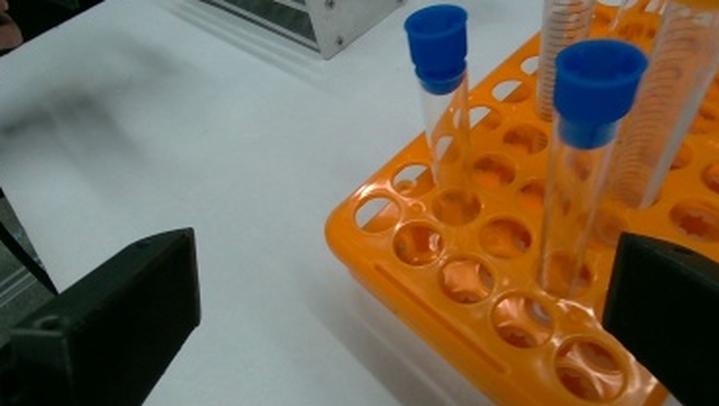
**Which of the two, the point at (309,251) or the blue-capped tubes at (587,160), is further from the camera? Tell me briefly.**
That's the point at (309,251).

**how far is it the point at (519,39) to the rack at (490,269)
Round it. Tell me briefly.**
Just about 8 inches.

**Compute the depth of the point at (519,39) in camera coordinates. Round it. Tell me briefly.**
12 inches or so.

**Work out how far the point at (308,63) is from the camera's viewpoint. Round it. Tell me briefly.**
Around 13 inches.

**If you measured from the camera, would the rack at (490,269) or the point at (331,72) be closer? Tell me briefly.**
The rack at (490,269), I think.

